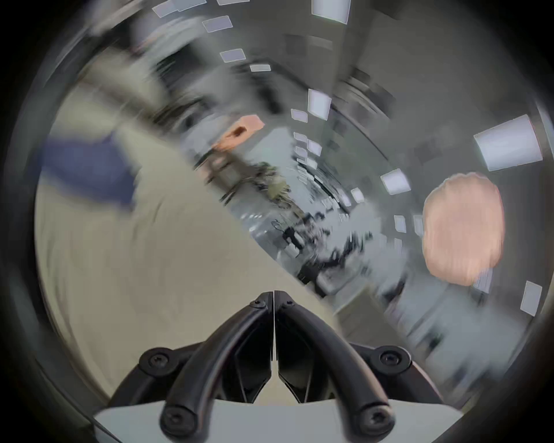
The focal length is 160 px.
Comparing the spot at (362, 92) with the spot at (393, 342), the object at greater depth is the spot at (362, 92).
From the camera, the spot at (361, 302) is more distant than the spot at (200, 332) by 0.664 meters.
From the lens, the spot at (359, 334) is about 0.764 meters away.
